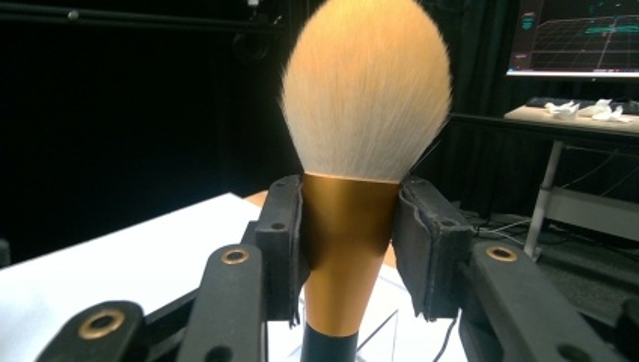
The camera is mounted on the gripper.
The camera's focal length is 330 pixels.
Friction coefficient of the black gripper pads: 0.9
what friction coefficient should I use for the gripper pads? 0.9
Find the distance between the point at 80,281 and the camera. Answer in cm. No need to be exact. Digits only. 40
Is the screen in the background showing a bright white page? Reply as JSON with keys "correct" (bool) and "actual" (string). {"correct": false, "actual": "the screen is mostly dark with grid lines on it"}
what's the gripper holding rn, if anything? a soft-bristled makeup-style brush
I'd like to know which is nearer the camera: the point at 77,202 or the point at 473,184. point at 77,202
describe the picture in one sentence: A black two-jaw gripper holds a fluffy brush upright above a white surface, with dark curtains, a desk and part of a screen in the background.
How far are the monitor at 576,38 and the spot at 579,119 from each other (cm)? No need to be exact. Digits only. 48
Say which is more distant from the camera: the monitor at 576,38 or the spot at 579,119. monitor
